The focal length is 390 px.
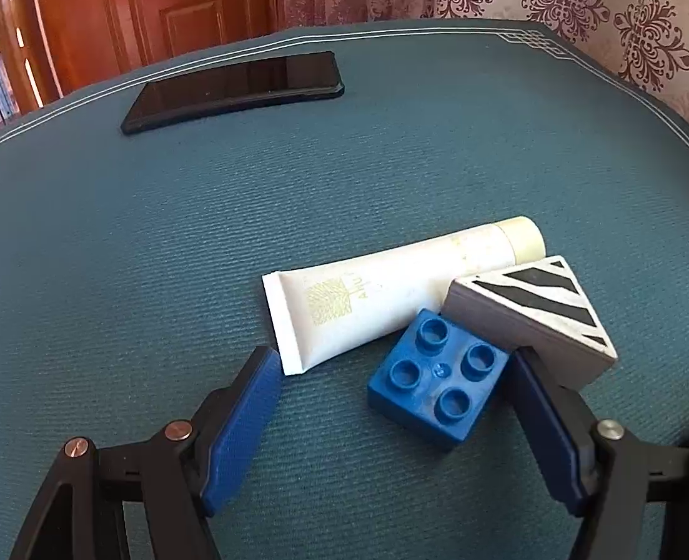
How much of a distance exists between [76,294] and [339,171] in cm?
14.7

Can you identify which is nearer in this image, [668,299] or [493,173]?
[668,299]

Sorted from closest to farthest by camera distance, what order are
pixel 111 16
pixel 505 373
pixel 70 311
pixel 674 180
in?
pixel 505 373, pixel 70 311, pixel 674 180, pixel 111 16

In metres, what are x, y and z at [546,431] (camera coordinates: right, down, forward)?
(0.047, 0.038, 0.079)

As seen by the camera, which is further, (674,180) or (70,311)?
(674,180)

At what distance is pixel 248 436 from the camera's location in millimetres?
91

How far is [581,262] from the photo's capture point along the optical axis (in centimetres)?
14.6

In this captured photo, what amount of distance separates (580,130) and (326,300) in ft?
0.709

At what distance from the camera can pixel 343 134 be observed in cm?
21.1

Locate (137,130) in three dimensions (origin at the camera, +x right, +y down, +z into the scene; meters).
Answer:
(-0.152, -0.102, 0.231)

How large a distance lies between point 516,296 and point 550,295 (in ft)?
0.038

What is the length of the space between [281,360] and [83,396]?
0.087 meters

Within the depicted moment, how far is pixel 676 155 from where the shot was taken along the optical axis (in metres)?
0.197

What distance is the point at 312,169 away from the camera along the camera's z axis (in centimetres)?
19.3

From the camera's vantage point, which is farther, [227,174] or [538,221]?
[227,174]

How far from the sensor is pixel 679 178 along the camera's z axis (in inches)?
7.13

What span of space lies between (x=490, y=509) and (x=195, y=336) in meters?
0.118

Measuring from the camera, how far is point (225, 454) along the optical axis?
0.076m

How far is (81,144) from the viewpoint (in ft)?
0.774

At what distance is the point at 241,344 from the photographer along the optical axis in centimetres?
13.5

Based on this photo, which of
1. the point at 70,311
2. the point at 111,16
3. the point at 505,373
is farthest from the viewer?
the point at 111,16

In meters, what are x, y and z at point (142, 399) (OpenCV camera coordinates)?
(-0.076, 0.044, 0.123)

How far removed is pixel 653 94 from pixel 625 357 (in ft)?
1.030
